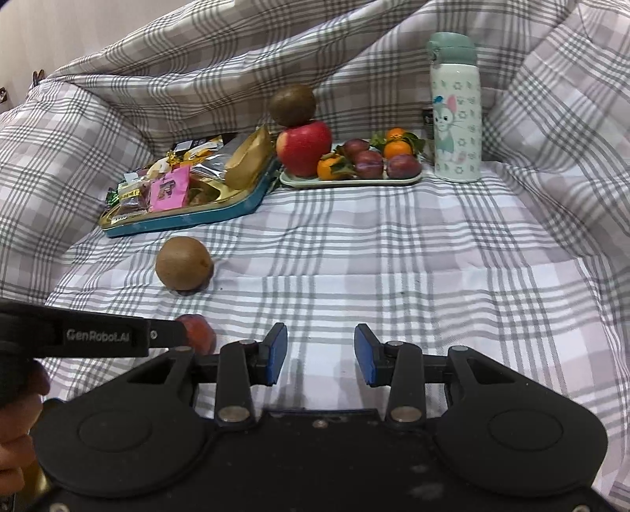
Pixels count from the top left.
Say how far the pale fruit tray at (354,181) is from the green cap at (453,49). 21.0 cm
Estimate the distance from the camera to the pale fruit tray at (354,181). 34.7 cm
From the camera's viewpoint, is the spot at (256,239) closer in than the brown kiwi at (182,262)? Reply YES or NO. NO
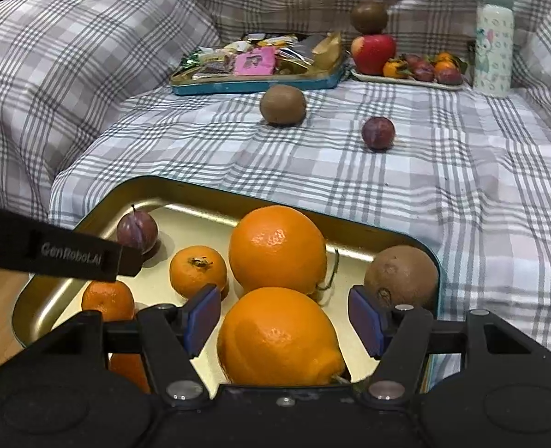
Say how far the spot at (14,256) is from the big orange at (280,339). 13.0 cm
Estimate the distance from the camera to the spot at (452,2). 44.3 cm
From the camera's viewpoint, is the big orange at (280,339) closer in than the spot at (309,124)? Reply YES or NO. YES
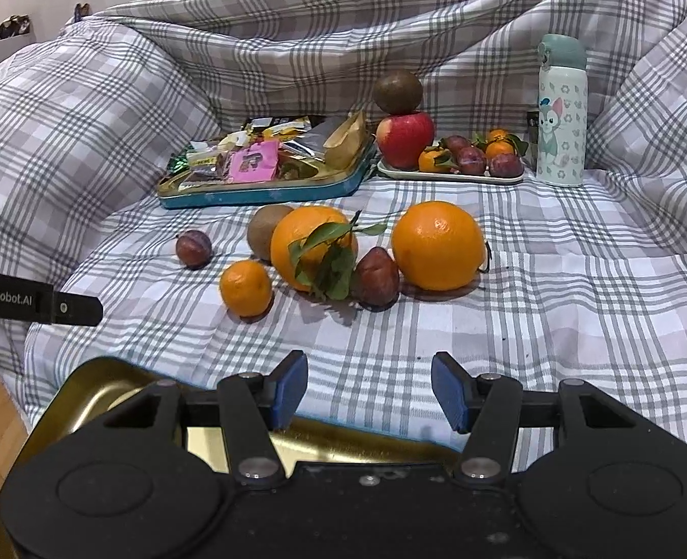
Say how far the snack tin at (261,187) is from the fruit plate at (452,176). 23.0 cm
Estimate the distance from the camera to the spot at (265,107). 59.8 cm
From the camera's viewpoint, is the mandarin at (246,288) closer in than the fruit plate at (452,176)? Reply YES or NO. YES
